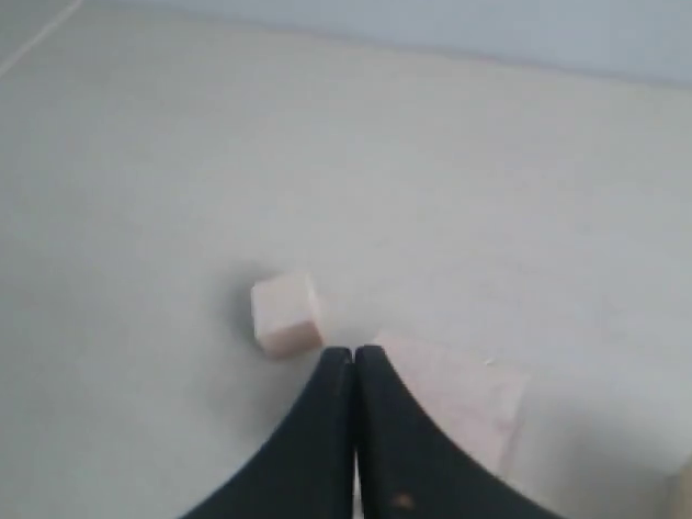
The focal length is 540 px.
I need the depth offset of the surface at (189, 58) relative to the surface at (580, 148), please.
~20.8 centimeters
Which one is more in the foreground, the smallest cube located at (286, 313) or the surface at (78, 147)?
The smallest cube located at (286, 313)
Camera-to-surface at (53, 340) range?
~44.6 centimeters
